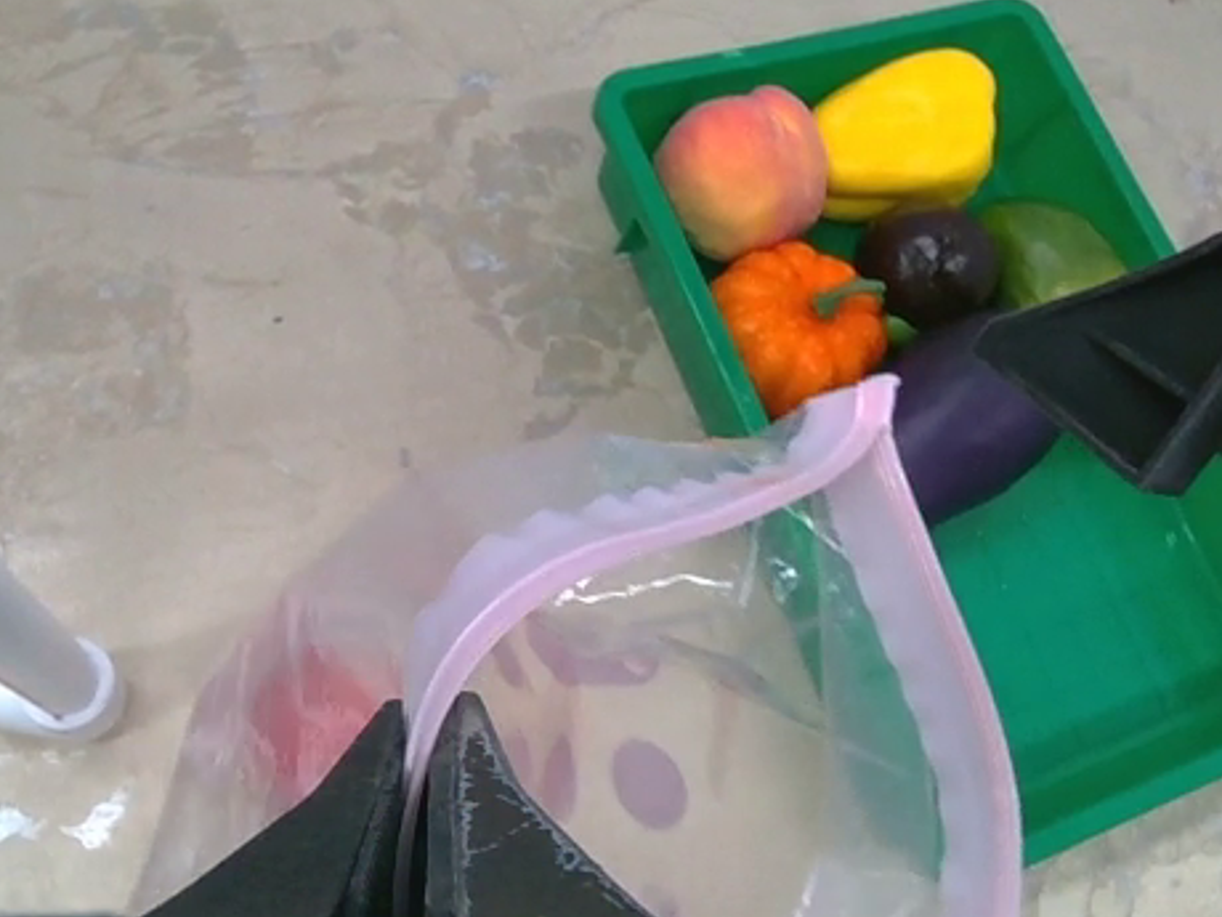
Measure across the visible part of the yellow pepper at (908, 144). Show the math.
Actual span ≈ 6.6 cm
Edges: (900, 61), (915, 203)
Span in the image = sqrt((915 - 900)^2 + (203 - 61)^2) = 143 px
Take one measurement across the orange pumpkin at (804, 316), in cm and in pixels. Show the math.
Actual span ≈ 6.4 cm
Edges: (738, 347), (876, 283)
Span in the image = sqrt((876 - 738)^2 + (347 - 283)^2) = 152 px
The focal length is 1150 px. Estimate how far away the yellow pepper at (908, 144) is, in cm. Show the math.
Distance from the camera = focal length * actual span / span in the image = 1150 * 6.6 / 143 = 53.1 cm
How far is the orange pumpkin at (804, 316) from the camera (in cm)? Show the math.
Distance from the camera = focal length * actual span / span in the image = 1150 * 6.4 / 152 = 48.4 cm
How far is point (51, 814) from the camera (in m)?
0.431
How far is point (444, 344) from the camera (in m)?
0.520
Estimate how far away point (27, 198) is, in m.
0.508
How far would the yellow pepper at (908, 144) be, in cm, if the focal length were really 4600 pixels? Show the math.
Distance from the camera = focal length * actual span / span in the image = 4600 * 6.6 / 143 = 212.3 cm
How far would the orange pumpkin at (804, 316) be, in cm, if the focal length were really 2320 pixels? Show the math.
Distance from the camera = focal length * actual span / span in the image = 2320 * 6.4 / 152 = 97.7 cm
